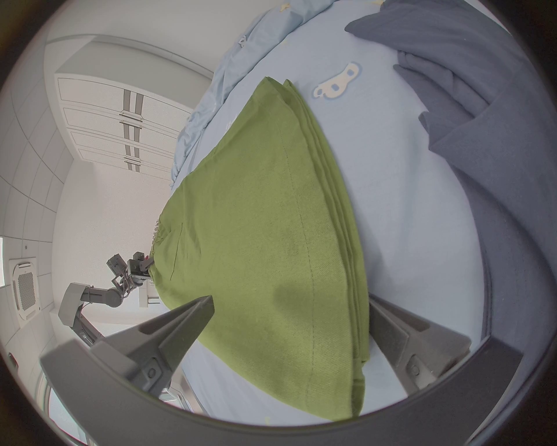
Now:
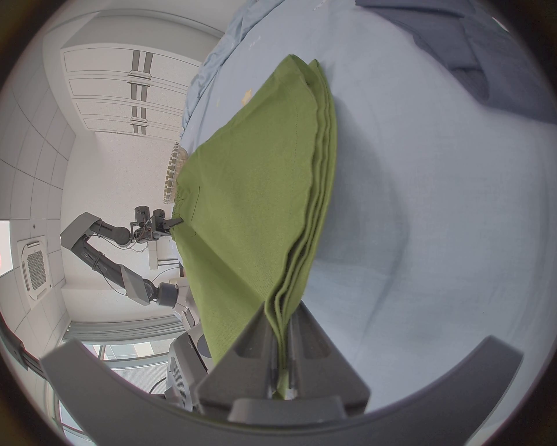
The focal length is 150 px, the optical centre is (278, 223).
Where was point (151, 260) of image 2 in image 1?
[141, 299]
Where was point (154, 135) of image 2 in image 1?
[147, 174]
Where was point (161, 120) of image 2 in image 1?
[154, 161]
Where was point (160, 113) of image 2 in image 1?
[153, 154]
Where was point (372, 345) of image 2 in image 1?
out of view
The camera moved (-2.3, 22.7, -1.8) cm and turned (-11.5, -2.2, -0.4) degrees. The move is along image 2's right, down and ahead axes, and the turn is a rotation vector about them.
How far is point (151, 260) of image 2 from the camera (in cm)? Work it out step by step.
Same point in image 1: (141, 299)
Lens distortion: too large to triangulate
Depth by eye ≈ 249.0 cm
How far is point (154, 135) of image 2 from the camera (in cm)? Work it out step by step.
Same point in image 1: (147, 174)
Lens distortion: too large to triangulate
Depth by eye ≈ 165.2 cm
